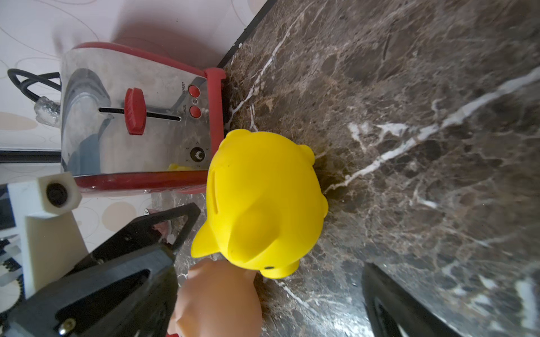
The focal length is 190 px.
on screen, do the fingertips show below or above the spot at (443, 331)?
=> Above.
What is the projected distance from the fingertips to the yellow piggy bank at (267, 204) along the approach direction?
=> 1.7 in.
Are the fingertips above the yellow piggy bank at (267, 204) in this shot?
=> No.
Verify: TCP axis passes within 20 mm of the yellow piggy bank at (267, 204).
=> Yes.
